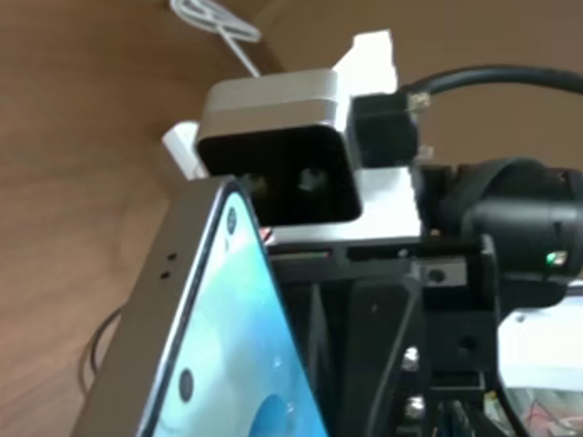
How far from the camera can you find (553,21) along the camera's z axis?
0.791m

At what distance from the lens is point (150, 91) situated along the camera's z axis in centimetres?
68.9

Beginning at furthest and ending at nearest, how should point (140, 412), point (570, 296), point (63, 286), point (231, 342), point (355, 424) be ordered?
point (63, 286) → point (570, 296) → point (355, 424) → point (231, 342) → point (140, 412)

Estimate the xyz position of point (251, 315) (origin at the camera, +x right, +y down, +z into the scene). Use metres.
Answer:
(-0.007, 0.017, 0.093)

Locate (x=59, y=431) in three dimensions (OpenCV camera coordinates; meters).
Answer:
(-0.163, 0.151, 0.393)

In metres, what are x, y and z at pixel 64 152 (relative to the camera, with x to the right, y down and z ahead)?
(-0.215, -0.063, 0.539)

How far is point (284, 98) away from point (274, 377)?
7.4 cm

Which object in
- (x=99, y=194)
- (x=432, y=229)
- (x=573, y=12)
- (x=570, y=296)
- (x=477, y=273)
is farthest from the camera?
(x=573, y=12)

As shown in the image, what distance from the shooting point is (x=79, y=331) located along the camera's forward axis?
1.468 ft

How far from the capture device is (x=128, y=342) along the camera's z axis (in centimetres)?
6.9

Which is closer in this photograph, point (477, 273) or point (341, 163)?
point (341, 163)

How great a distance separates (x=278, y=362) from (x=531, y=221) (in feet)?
0.574

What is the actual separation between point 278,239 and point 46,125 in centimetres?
42.2

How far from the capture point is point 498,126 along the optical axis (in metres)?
0.857

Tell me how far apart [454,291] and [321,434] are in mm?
78

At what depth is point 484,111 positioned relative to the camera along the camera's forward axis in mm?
860

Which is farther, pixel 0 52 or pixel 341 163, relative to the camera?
pixel 0 52

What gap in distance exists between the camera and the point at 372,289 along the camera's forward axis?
0.533 ft

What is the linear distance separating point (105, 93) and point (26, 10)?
0.112 meters

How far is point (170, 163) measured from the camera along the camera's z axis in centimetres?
64.1

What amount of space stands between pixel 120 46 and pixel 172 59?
0.279 ft

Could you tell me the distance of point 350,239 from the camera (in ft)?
0.639

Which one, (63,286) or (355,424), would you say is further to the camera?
(63,286)
